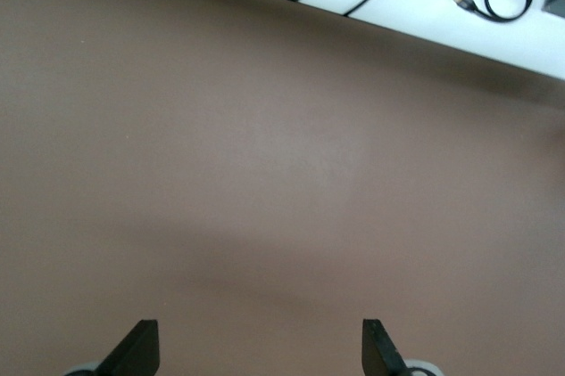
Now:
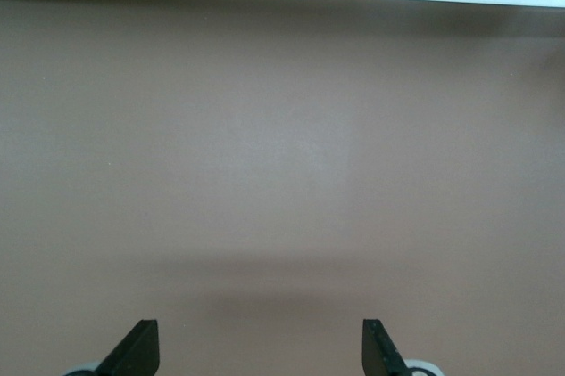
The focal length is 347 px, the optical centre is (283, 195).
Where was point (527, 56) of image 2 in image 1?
[540, 124]
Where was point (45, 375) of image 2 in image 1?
[24, 321]
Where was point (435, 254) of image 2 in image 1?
[412, 288]
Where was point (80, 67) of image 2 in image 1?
[119, 39]
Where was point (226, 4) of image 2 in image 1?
[269, 11]
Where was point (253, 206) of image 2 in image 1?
[254, 207]
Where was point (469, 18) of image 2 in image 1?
[495, 76]
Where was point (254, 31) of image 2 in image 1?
[292, 42]
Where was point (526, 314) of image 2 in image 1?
[482, 362]
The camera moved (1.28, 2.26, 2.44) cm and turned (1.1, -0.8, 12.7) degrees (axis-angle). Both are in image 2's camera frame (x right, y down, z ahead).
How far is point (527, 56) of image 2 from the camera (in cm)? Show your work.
Same point in image 1: (540, 124)
Lens distortion: small
With the camera's turn undone = (540, 124) rotated by (-1.1, 0.8, -12.7) degrees = (525, 75)
Parallax in y = 75 − 56 = 19 px
Pixels from centre = 75 − 195 = -120 px
Depth = (focal length × move down − pixels from centre × move ahead) / parallax = (347 × 2.26 − (-120) × 2.44) / 19 = (784.22 − (-292.8)) / 19 = 1077.02 / 19 = 56.7 cm
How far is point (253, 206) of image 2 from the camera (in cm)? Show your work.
Same point in image 1: (254, 207)
Lens distortion: small
With the camera's turn undone = (254, 207) rotated by (-1.1, 0.8, -12.7) degrees = (263, 219)
Parallax in y = 219 − 206 = 13 px
Pixels from centre = 219 − 195 = 24 px
Depth = (focal length × move down − pixels from centre × move ahead) / parallax = (347 × 2.26 − 24 × 2.44) / 13 = (784.22 − 58.56) / 13 = 725.66 / 13 = 55.8 cm
